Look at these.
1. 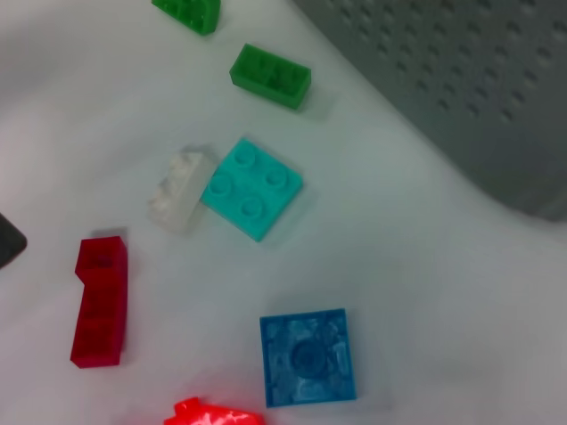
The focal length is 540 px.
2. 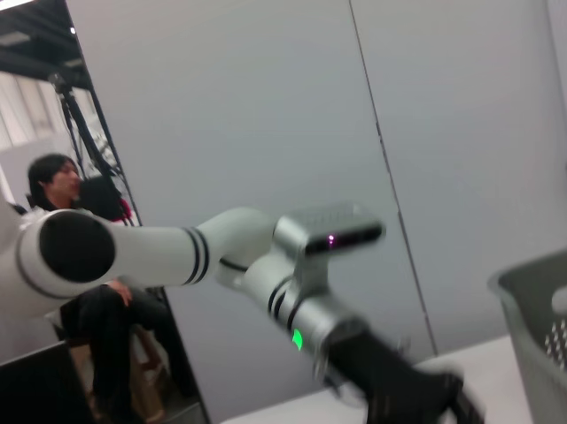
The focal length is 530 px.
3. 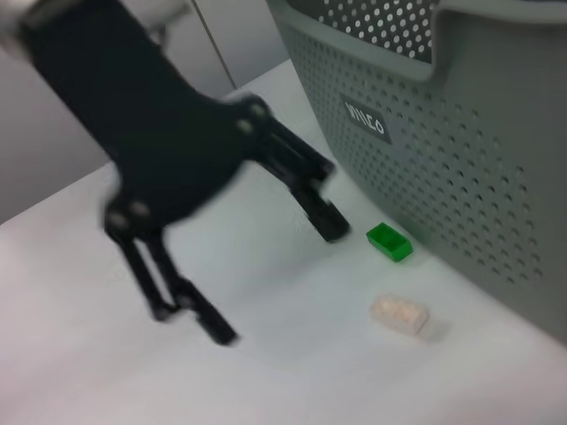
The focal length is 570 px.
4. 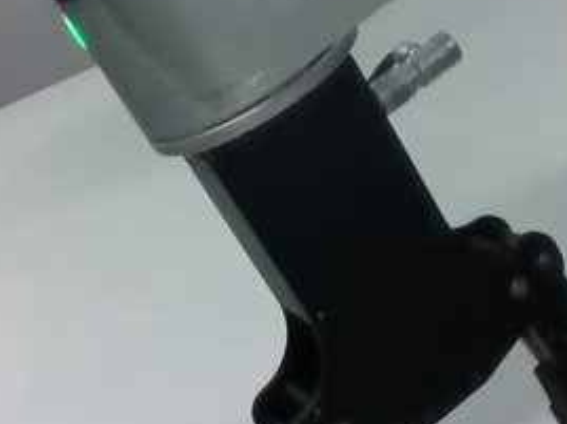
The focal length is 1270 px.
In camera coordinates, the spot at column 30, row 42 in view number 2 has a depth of 3162 mm.
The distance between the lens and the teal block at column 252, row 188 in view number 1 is 219 mm.
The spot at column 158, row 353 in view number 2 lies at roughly 2536 mm from the camera.
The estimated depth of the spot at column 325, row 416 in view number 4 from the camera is 301 mm.
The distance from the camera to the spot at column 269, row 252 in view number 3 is 451 mm.
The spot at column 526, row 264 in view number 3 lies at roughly 270 mm from the camera.
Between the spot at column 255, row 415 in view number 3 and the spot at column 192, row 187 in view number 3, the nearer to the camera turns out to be the spot at column 192, row 187 in view number 3.
